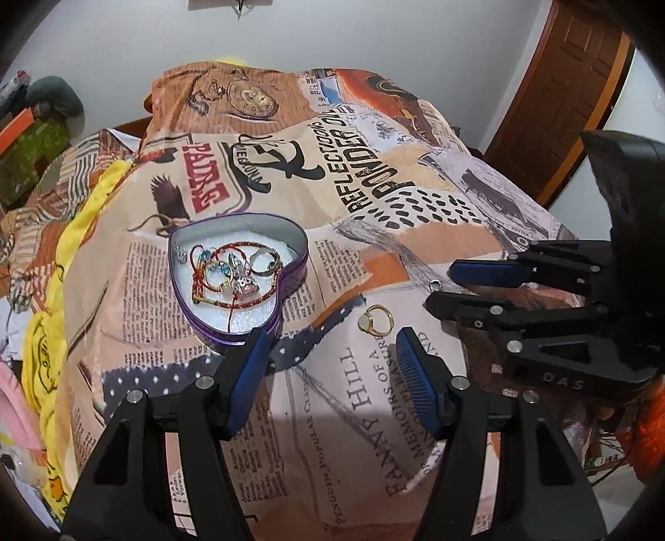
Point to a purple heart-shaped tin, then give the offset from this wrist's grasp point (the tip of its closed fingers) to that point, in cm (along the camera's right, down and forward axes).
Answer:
[239, 275], offset (-6.1, -3.0, 2.9)

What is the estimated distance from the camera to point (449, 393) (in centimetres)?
7.1

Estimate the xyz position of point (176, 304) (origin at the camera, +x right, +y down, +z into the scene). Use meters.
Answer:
(-0.114, 0.026, 0.160)

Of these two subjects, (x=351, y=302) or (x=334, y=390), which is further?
(x=351, y=302)

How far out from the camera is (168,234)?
0.622 feet

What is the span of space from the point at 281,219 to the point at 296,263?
0.04m

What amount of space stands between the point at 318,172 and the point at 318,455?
26.1 centimetres

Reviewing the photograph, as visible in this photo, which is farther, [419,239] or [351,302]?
[419,239]

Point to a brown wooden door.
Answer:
(570, 92)

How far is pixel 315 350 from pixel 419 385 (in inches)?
3.06

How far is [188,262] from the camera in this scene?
0.516ft

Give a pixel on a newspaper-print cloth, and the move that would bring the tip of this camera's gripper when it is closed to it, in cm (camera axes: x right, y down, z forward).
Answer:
(374, 217), offset (3.5, -7.9, 8.3)

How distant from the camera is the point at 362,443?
0.316 ft

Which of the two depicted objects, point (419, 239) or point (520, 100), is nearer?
point (419, 239)

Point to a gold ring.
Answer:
(377,319)

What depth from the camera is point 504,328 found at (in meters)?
0.10

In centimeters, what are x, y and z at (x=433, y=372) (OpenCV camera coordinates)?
(3.6, 3.8, 8.2)

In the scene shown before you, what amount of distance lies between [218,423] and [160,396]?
0.03 meters

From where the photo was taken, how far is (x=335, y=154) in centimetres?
29.6

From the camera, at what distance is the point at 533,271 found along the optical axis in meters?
0.13

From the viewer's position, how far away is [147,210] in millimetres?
184
